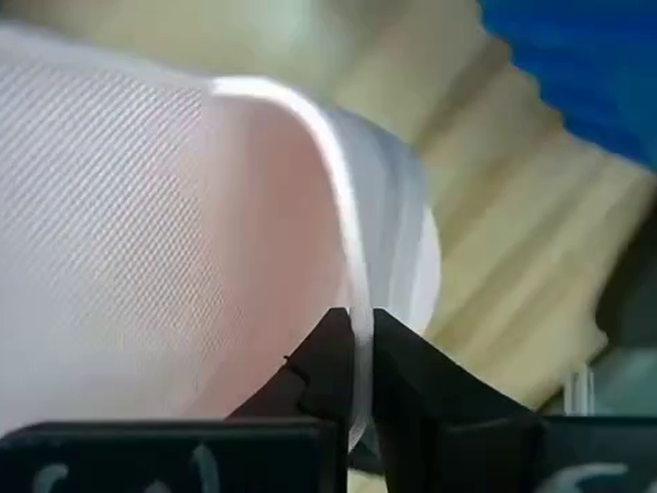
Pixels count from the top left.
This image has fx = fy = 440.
For this image, determine the depth of the point at (455, 232).
Roughly 30.4 centimeters
Which is at less depth: the point at (635, 233) or the point at (175, 32)?
The point at (175, 32)
Tell me the distance from the camera to the point at (605, 206).
Roughly 33.7 centimeters
